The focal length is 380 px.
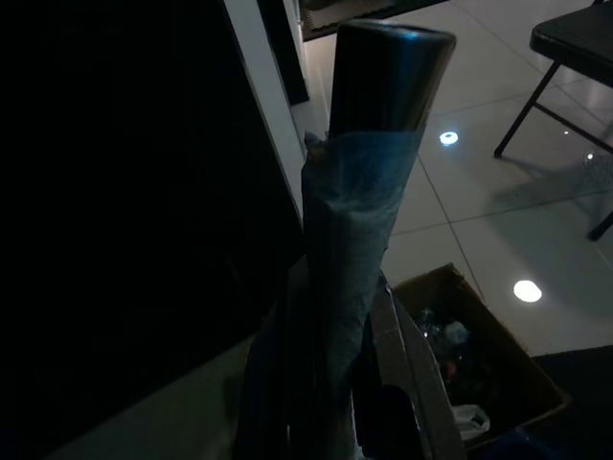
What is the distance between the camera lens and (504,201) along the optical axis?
1.040m

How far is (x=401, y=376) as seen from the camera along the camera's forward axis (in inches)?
2.66

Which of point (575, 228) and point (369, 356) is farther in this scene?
point (575, 228)

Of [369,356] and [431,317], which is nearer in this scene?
[369,356]

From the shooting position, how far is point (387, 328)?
74 mm

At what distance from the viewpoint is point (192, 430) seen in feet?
2.682

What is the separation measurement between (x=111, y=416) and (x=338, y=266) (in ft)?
3.335

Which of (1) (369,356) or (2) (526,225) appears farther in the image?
(2) (526,225)

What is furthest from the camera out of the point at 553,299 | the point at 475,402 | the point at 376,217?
the point at 553,299

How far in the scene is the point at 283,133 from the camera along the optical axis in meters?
0.790

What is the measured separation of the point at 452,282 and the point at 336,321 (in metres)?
0.731

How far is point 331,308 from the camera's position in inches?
2.62

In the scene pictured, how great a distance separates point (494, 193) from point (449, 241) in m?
0.214

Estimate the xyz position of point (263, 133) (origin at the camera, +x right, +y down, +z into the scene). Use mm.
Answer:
(-64, -154, 607)

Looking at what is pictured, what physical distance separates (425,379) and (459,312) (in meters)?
0.756

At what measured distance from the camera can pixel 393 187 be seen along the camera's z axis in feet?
0.201

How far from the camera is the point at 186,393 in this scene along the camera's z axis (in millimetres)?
877

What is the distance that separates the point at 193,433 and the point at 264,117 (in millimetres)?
664

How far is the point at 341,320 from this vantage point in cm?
6.7

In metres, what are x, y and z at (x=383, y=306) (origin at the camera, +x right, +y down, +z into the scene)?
(0.016, 0.015, 0.077)

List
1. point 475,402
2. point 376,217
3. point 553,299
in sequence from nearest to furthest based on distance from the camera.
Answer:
point 376,217 < point 475,402 < point 553,299

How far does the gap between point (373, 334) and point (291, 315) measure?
0.051 ft

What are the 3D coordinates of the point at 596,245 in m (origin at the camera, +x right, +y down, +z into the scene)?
(0.680, 0.032, 0.889)
